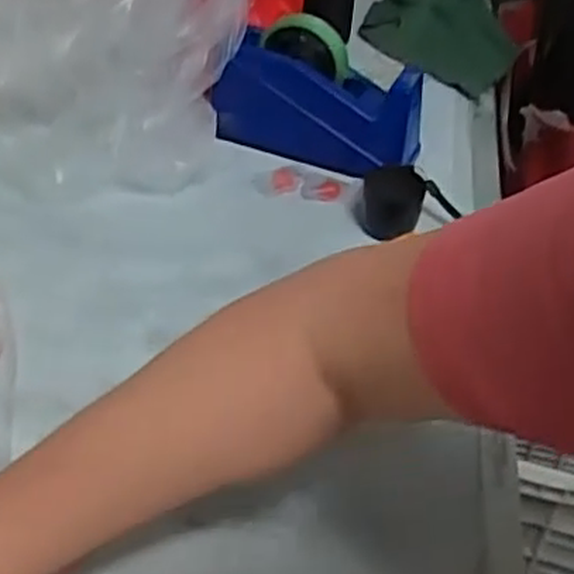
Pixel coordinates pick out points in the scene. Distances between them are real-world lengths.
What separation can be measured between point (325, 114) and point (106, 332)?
28.3 cm

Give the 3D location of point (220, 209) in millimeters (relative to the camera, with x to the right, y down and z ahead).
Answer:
(-60, -70, 742)

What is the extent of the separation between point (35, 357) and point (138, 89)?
0.27m

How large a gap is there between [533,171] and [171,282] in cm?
43.5

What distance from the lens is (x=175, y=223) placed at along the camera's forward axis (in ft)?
2.37

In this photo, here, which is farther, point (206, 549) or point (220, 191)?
point (220, 191)

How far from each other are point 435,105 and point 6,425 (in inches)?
22.09

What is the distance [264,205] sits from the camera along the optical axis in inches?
29.50

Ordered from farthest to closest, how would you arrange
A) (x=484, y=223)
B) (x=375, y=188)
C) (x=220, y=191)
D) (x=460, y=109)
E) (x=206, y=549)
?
1. (x=460, y=109)
2. (x=220, y=191)
3. (x=375, y=188)
4. (x=206, y=549)
5. (x=484, y=223)

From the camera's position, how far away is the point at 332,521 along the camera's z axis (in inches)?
19.70

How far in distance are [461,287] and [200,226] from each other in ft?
1.38

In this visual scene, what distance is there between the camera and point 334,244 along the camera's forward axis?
2.315 ft

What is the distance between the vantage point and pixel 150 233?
711 mm

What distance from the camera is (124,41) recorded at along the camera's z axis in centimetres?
69.6

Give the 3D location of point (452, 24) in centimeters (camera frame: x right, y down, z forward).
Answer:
(20.5, -32.6, 100.1)

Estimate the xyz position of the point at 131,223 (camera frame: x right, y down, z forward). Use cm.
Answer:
(-13.5, -5.5, 71.5)

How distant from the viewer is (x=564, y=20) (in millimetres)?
963

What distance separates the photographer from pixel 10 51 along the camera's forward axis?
765 mm

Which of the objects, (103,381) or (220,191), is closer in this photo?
(103,381)

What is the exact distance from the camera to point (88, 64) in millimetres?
705

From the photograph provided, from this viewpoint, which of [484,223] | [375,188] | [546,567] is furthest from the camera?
[546,567]

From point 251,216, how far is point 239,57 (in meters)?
0.14

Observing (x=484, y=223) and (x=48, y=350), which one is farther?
(x=48, y=350)
